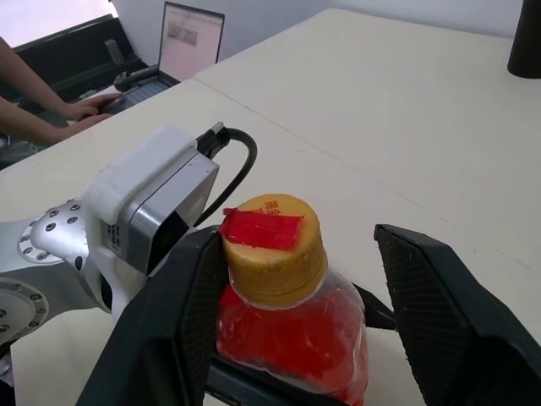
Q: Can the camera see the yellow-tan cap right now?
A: Yes
